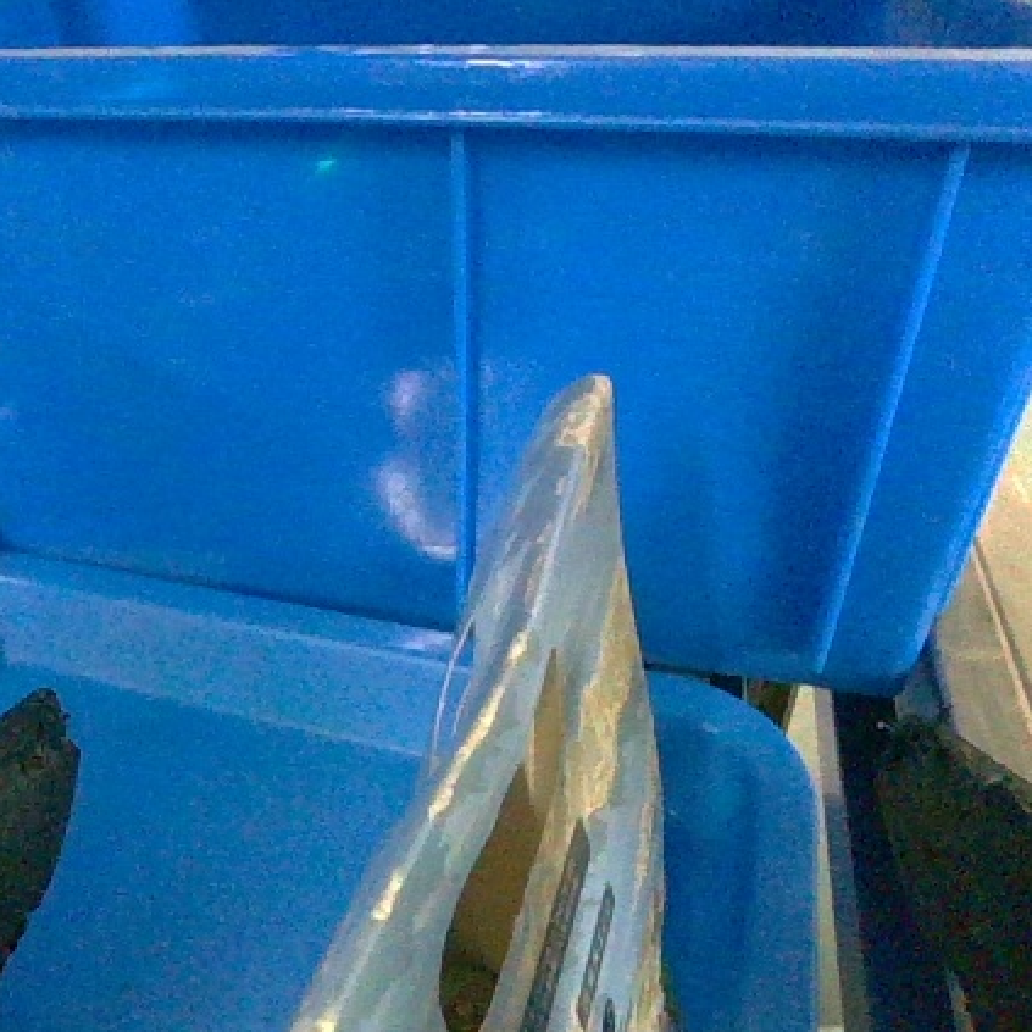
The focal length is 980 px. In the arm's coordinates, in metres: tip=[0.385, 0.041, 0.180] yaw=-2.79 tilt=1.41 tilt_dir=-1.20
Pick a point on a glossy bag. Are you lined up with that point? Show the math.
Glossy bag: pixel (528, 777)
Where the gripper would land if lowered straight down: (472, 724)
Offset right in the picture ≈ 0.005 m
Offset up in the picture ≈ -0.001 m
Picture right, in the arm's axes = (cos(yaw), sin(yaw)) = (cos(-2.79), sin(-2.79)) = (-0.939, -0.344)
Picture up, in the arm's axes = (-sin(yaw), cos(yaw)) = (0.344, -0.939)
Move = offset right × picture right + offset up × picture up = 0.005 × (-0.939, -0.344) + (-0.001) × (0.344, -0.939) = (-0.005, -0.001) m
Target = tip + move = (0.385, 0.041) + (-0.005, -0.001) = (0.380, 0.040) m
Length of the move = √((-0.005)² + (-0.001)²) = 0.005 m
Lined up (within 0.02 m)? 0.005 < 0.02, so yes
